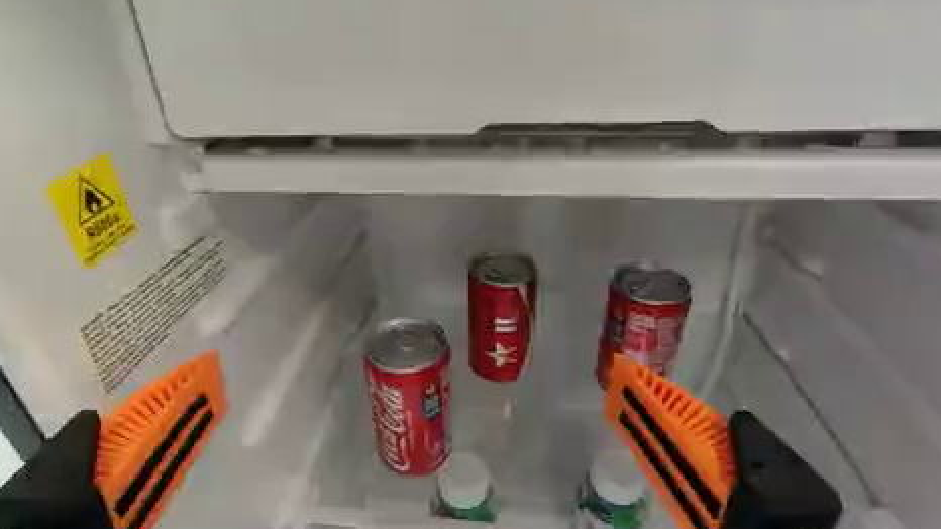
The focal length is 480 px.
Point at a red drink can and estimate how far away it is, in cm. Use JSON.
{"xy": [649, 301], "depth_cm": 35.0}
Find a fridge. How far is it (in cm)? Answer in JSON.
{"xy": [208, 49], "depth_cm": 17.6}
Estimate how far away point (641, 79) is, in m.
0.165
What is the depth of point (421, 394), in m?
0.312
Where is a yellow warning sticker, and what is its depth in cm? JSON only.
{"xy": [87, 196], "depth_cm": 17.2}
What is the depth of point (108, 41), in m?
0.175
